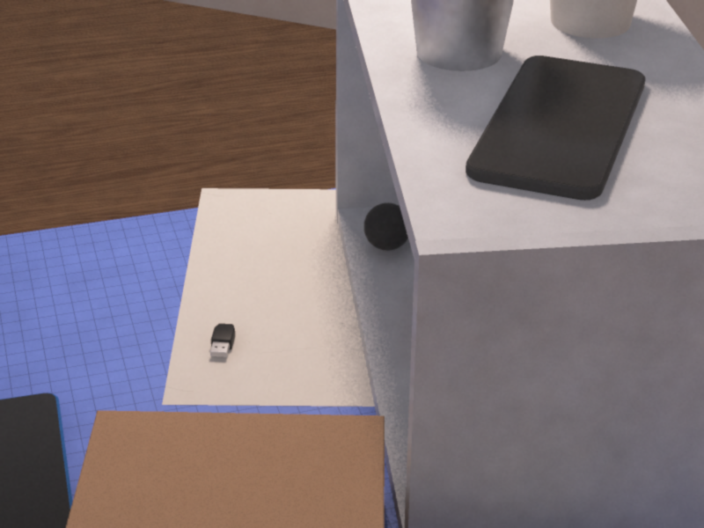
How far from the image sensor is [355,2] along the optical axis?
0.987 m

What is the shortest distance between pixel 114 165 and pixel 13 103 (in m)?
0.395

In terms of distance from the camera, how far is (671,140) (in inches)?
32.31

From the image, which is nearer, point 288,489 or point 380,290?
point 288,489

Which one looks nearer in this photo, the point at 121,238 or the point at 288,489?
the point at 288,489

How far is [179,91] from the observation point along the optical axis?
3278mm

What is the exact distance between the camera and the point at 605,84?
2.832 feet

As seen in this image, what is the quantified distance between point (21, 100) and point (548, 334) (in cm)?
265.6

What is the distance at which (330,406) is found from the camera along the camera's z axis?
968 mm

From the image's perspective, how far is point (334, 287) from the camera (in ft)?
3.570

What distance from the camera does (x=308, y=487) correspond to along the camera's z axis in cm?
80.4

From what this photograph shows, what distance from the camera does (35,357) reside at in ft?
3.317

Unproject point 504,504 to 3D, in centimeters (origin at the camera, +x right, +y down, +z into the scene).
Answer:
(8.9, 14.0, 81.9)

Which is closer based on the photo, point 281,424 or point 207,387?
point 281,424

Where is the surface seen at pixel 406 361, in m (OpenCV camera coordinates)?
(0.038, 0.068, 0.989)

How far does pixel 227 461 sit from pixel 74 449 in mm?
153

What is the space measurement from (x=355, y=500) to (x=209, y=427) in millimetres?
108
